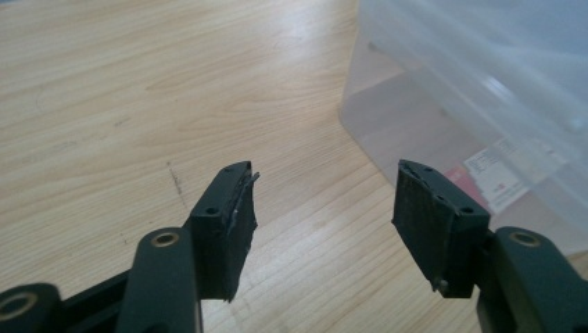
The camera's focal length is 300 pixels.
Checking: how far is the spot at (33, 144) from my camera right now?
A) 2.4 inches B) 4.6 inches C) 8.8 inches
C)
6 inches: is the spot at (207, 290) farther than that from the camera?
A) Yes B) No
B)
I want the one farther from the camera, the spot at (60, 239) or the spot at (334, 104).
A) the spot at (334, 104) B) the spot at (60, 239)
A)
